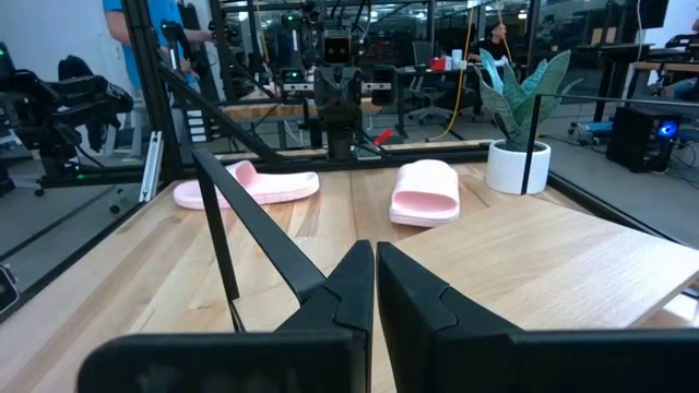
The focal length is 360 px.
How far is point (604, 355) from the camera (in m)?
0.036
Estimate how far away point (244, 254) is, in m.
0.465
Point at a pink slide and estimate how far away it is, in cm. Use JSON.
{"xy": [426, 190], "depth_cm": 51.2}
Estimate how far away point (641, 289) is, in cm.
28.9
